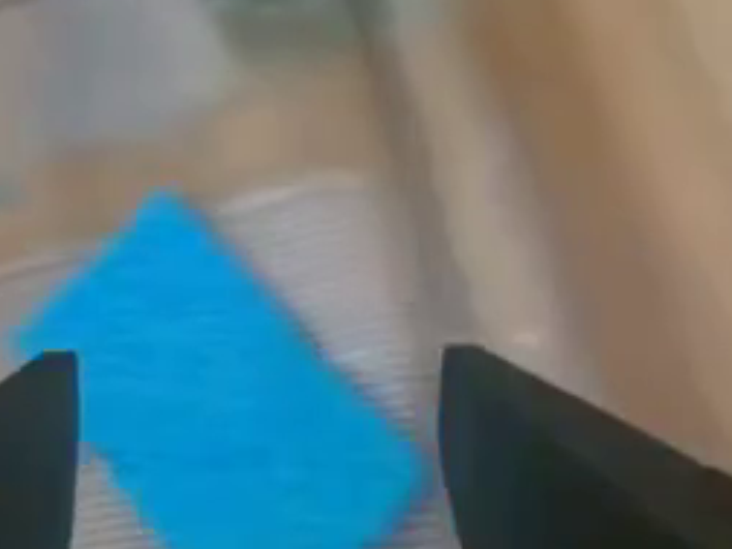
> Now find how far the surface at (181,541) is from the surface at (268,457).
around 2.9 cm
> Depth check: which is nearer the camera, the surface at (672,158) or the surface at (512,419)?
the surface at (512,419)
> Is a blue sponge visible? Answer yes or no.
yes
